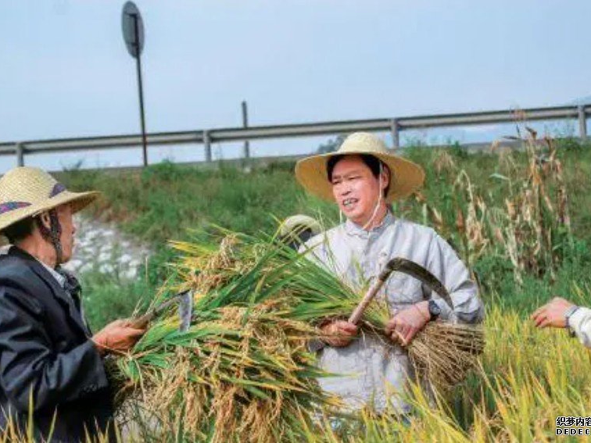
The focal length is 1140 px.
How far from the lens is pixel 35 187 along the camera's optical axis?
143 inches

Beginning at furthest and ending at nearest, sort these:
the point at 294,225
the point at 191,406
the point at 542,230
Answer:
the point at 542,230, the point at 294,225, the point at 191,406

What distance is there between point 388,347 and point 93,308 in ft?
23.8

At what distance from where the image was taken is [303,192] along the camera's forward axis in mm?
13000

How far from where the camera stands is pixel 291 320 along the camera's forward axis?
136 inches

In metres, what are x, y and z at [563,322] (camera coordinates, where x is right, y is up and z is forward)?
(0.79, -0.30, 3.35)

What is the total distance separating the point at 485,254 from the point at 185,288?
5.38 metres

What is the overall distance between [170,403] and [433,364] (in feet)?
2.76

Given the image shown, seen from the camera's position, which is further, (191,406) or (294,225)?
(294,225)

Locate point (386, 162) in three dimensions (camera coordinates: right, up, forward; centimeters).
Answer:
(32, 21, 404)

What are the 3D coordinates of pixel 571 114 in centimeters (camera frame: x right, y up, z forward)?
(414, 161, 1711)

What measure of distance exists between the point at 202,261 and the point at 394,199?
1062mm

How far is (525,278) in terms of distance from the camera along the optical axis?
819 centimetres

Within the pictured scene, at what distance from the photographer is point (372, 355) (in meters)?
3.62

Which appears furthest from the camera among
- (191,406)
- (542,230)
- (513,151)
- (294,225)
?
(513,151)

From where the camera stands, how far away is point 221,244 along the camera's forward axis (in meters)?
3.61

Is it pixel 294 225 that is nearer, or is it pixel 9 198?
pixel 9 198

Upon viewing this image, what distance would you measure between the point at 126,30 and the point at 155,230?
4.21 metres

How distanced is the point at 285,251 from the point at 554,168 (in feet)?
15.8

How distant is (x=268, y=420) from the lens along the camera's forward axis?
11.0 feet

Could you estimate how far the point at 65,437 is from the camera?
345 centimetres

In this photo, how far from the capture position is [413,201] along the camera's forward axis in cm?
1073
